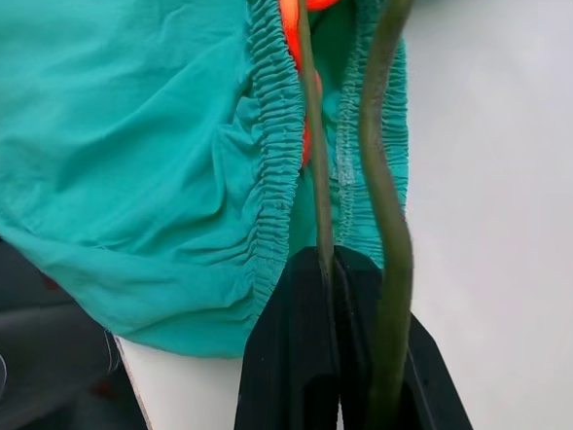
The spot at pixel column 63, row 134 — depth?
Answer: 14 cm
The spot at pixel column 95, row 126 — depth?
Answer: 14 cm
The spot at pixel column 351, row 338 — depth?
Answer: 7 cm
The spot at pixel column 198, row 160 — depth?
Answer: 14 cm
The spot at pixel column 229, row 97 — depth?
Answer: 14 cm
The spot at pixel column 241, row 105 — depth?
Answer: 13 cm
